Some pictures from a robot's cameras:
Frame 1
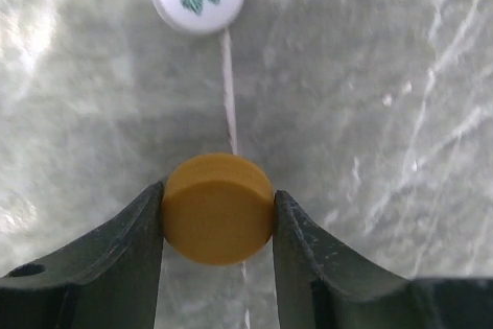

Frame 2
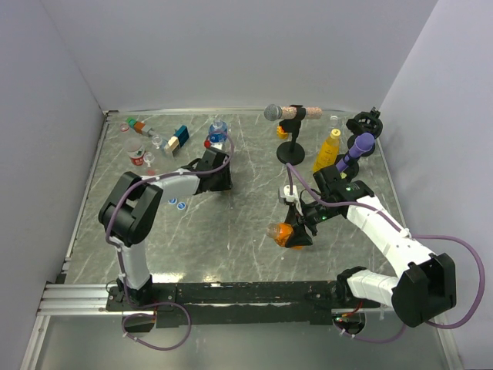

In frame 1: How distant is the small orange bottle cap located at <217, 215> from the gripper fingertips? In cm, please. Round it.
2
